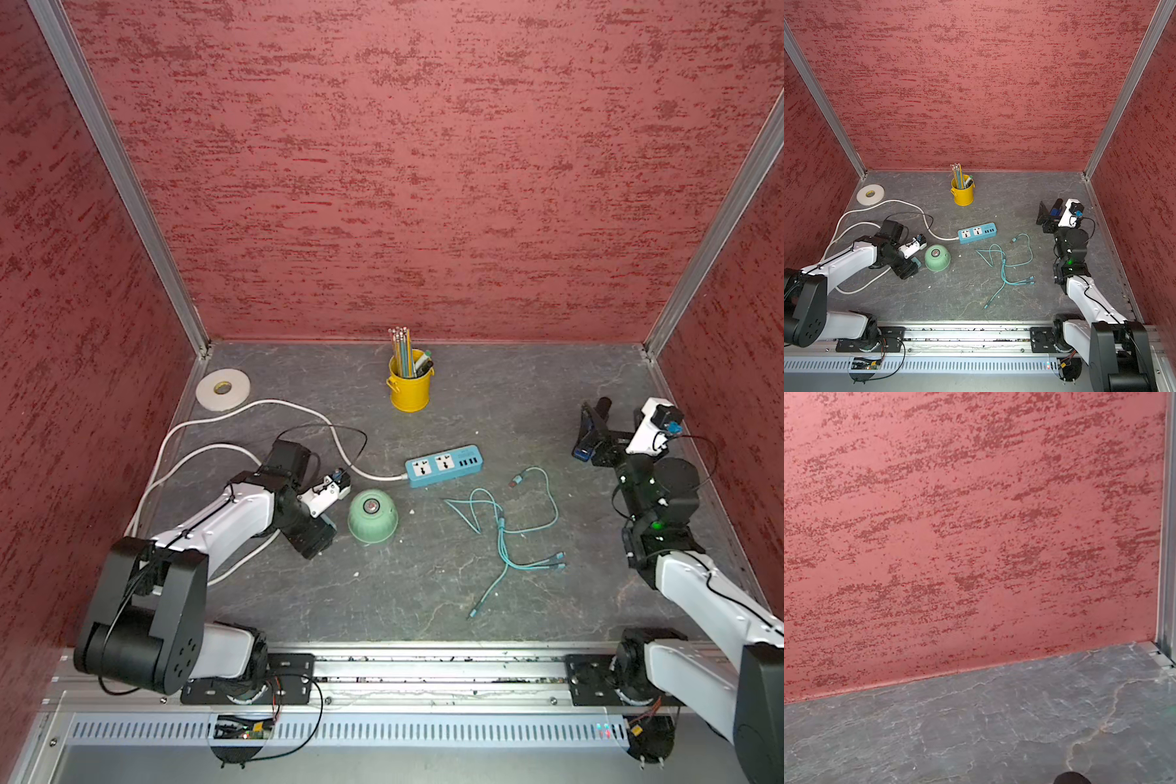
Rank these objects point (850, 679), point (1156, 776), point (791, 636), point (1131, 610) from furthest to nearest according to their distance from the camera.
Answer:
point (1131, 610), point (850, 679), point (791, 636), point (1156, 776)

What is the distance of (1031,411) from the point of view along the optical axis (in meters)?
0.46

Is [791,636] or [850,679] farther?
[850,679]

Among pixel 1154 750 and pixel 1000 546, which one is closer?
pixel 1154 750

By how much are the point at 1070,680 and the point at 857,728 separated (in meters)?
0.26

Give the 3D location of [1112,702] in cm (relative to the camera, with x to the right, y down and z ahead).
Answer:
(13.4, 11.7, 47.6)

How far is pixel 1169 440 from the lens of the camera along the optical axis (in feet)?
1.65

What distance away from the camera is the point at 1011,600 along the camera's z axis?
0.54 meters

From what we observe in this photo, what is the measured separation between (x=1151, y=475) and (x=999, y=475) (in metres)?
0.17

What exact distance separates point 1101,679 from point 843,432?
0.40m

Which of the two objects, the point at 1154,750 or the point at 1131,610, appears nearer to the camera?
the point at 1154,750

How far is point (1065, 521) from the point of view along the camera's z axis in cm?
51.8

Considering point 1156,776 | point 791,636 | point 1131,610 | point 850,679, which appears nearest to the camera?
point 1156,776

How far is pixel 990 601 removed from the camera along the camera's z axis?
1.756 ft

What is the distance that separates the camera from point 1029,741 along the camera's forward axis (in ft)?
1.42

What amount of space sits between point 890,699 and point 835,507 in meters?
0.24

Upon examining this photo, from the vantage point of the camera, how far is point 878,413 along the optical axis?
42.8cm

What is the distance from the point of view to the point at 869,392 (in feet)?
1.38

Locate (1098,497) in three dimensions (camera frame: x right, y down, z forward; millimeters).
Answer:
(129, -98, 516)

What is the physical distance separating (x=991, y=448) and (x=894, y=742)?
1.083 ft

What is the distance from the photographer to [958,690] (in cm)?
51.0

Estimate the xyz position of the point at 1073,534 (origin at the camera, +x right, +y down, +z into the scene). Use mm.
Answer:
(104, -59, 526)

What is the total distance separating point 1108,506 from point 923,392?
250 millimetres
